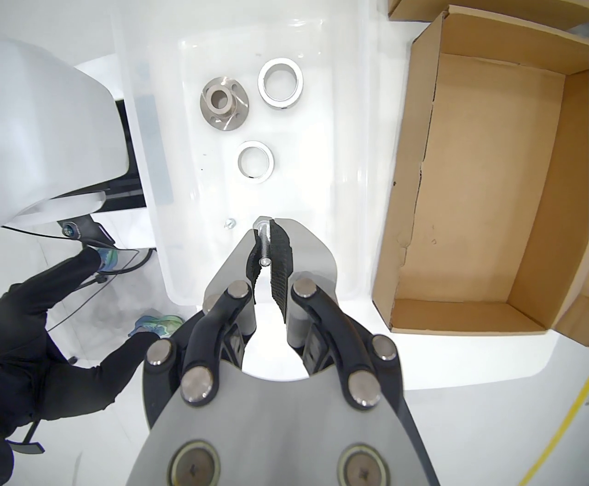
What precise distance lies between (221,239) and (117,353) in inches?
40.12

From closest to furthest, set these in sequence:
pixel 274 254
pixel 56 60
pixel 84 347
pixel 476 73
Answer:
pixel 274 254 < pixel 476 73 < pixel 56 60 < pixel 84 347

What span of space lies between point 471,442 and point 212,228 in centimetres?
234.1

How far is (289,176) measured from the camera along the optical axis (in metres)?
0.28

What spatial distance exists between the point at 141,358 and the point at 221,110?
1.17 m

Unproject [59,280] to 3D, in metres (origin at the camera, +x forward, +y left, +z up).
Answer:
(0.801, 0.842, -0.165)

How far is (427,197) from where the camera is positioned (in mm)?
269

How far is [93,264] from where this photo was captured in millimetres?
925

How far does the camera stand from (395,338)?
1.093ft

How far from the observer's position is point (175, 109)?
260 mm

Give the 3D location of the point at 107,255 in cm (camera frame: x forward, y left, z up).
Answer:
(105.2, 84.5, -9.0)

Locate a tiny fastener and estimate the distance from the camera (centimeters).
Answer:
(228,224), 29.8 centimeters

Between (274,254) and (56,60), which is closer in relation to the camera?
(274,254)

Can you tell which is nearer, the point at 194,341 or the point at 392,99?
the point at 194,341

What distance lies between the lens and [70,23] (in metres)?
0.78

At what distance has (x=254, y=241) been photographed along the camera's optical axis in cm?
11.7

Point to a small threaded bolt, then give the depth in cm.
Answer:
(265, 239), 12.6 cm

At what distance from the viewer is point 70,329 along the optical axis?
1361mm

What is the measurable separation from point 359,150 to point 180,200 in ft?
0.78
